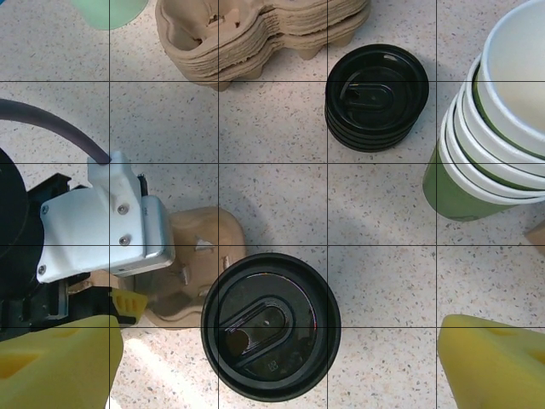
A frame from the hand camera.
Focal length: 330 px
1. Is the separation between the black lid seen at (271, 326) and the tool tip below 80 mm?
No.
